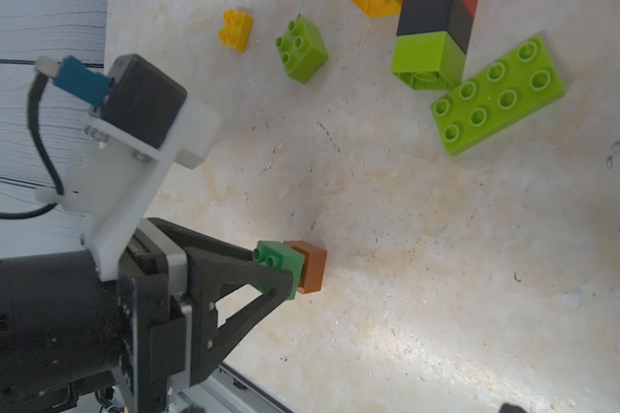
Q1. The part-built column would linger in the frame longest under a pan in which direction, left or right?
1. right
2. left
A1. 1. right

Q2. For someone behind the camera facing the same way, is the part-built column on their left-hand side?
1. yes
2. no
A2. 2. no

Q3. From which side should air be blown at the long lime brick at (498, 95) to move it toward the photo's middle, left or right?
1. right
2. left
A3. 1. right

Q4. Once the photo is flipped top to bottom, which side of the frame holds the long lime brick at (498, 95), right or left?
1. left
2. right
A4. 2. right

